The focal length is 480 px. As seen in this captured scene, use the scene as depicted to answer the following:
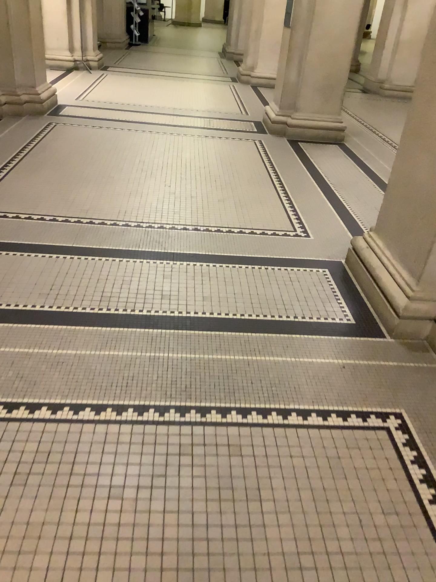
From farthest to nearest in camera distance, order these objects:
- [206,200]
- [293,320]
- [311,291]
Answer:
[206,200]
[311,291]
[293,320]

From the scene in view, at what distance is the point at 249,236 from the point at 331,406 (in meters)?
1.61

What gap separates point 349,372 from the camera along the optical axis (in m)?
2.16

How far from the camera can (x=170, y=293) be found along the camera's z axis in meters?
2.59

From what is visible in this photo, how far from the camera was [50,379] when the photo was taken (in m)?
1.95

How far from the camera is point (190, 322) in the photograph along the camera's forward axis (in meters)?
2.37

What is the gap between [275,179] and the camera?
4.41 metres

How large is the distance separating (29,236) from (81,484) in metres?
1.91

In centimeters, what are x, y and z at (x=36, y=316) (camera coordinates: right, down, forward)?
(-86, 15, 231)

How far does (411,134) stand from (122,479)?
85.2 inches

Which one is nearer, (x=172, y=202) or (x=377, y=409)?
(x=377, y=409)

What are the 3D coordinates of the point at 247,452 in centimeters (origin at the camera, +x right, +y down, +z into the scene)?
(11, 60, 174)

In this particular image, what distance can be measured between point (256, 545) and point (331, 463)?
1.41ft

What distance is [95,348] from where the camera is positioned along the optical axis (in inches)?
84.6

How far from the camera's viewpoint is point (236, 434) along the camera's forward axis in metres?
1.81

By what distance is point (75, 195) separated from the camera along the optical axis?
368 centimetres

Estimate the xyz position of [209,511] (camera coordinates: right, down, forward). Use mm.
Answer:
(-26, 713, 1519)

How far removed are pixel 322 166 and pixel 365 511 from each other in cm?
389

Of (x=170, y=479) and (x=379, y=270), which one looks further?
(x=379, y=270)

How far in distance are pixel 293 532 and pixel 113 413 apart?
76 cm

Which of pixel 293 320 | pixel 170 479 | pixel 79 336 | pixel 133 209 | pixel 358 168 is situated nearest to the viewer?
pixel 170 479

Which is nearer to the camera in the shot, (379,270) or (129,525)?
(129,525)

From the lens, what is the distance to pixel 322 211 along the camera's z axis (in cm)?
386
